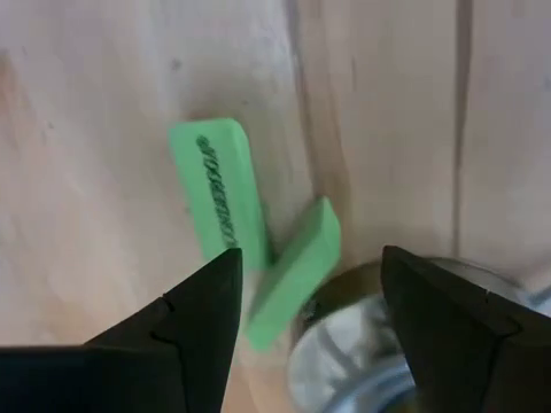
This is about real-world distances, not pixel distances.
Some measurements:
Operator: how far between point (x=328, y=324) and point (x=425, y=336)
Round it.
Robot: Approx. 6 centimeters.
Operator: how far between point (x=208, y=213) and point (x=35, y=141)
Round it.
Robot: Approx. 7 centimeters.
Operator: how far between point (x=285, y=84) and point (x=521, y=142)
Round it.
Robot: Approx. 7 centimeters.
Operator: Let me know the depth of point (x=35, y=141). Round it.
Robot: Approx. 13 centimeters.
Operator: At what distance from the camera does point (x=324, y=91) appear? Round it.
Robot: Approx. 11 centimeters.
